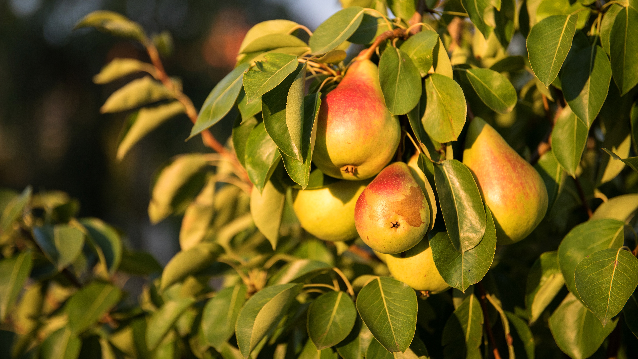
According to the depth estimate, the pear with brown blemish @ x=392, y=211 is 35.3 cm from the camera.
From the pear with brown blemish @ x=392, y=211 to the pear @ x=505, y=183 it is 9.9 cm.
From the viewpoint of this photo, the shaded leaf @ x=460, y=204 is 37.6 cm away.
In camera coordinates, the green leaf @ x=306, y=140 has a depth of 35.4 cm.
